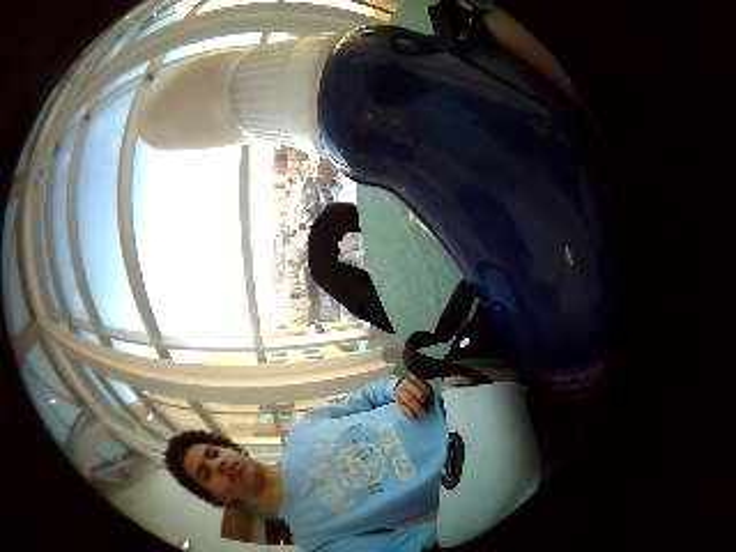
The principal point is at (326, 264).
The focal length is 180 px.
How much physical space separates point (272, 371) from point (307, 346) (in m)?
0.466

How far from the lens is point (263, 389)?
3.846ft

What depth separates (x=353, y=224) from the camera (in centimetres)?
83.8

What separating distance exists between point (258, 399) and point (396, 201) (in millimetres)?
1644

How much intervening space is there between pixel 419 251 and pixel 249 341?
6.205 feet

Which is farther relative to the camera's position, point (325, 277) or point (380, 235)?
point (325, 277)

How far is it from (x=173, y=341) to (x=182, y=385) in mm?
689

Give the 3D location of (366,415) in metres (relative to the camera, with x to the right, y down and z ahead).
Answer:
(0.108, 0.407, 0.376)

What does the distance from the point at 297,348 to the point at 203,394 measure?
1.016 meters

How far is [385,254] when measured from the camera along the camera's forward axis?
413 millimetres

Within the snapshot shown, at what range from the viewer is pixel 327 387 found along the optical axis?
127.0cm

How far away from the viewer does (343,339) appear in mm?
1789

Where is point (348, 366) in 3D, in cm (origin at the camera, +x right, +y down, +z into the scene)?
(19.9, 92.9, 145.2)

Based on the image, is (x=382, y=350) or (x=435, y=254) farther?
(x=382, y=350)

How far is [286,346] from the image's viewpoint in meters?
1.703

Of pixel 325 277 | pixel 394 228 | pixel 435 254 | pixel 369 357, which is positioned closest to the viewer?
pixel 435 254

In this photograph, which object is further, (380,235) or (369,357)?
(369,357)

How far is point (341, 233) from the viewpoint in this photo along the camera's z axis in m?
0.840

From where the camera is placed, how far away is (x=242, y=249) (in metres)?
1.331

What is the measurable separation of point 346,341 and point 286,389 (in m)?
0.811

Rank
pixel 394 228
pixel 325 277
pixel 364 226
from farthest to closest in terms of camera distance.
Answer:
pixel 325 277 → pixel 364 226 → pixel 394 228

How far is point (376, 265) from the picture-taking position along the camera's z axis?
0.460 metres

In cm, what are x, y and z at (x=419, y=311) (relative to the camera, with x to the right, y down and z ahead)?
(17.4, 8.9, 30.2)
